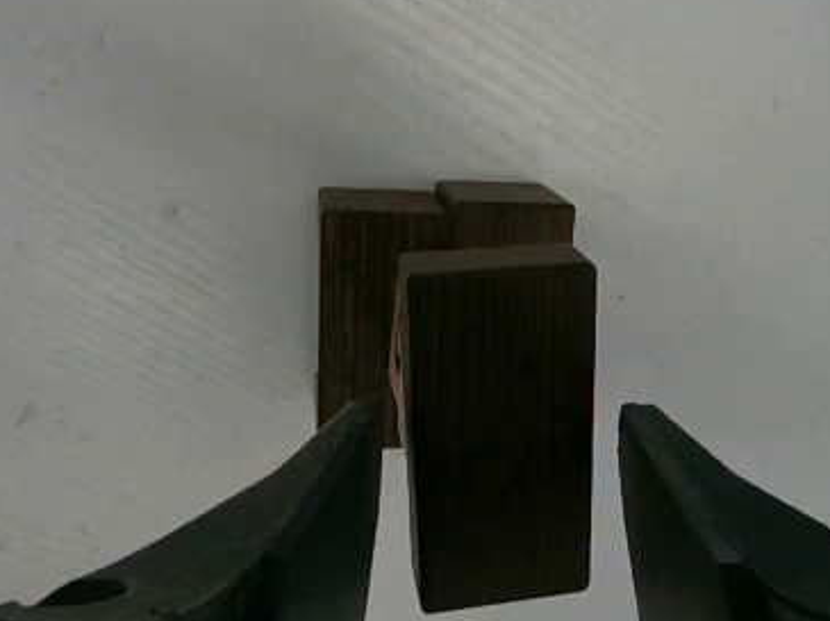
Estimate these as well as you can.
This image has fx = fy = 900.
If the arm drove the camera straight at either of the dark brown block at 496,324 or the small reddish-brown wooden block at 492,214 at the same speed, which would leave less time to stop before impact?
the dark brown block
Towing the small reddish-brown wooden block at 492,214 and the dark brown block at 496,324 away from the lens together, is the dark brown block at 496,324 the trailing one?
yes
